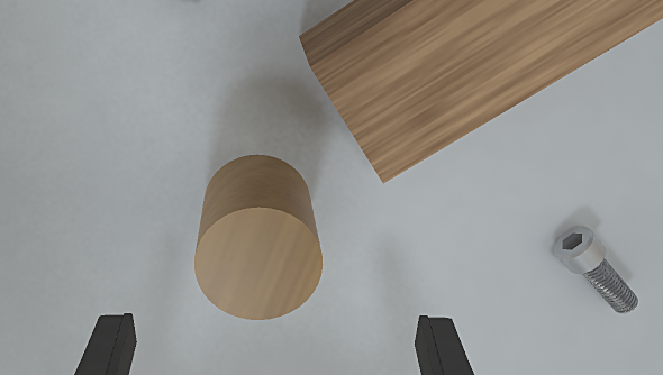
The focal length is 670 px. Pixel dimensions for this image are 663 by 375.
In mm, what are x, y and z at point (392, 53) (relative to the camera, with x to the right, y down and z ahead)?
(16, -36, 181)

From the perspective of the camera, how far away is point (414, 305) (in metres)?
0.27

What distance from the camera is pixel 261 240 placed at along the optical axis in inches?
7.83

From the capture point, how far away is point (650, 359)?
0.29 meters

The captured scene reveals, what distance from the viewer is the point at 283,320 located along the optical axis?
26.4 centimetres

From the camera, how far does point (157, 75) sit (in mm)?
222

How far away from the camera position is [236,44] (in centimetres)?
22.1

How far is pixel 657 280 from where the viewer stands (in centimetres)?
27.5

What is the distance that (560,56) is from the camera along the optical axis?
0.19 metres

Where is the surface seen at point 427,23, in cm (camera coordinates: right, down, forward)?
(2.5, -4.3, 17.9)
